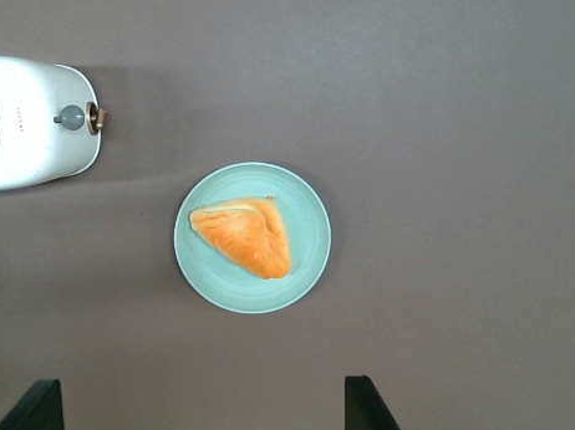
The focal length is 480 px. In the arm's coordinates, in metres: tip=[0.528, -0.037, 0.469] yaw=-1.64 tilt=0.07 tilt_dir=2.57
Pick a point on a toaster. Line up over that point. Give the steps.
Toaster: pixel (35, 134)
Going straight down, the gripper lands at: (244, 181)
Gap right in the image ≈ -0.193 m
Gap up in the image ≈ 0.070 m
Image right, in the arm's axes = (cos(yaw), sin(yaw)) = (cos(-1.64), sin(-1.64)) = (-0.069, -0.998)
Image up, in the arm's axes = (-sin(yaw), cos(yaw)) = (0.998, -0.069)
Move = gap right * image right + gap up * image up = -0.193 * (-0.069, -0.998) + 0.070 * (0.998, -0.069) = (0.083, 0.188) m
Goal = tip + move = (0.528, -0.037) + (0.083, 0.188) = (0.611, 0.151) m
Length of the move = sqrt(0.083^2 + 0.188^2) = 0.206 m
Lined up already (within 0.02 m)? 0.206 >= 0.02, so no
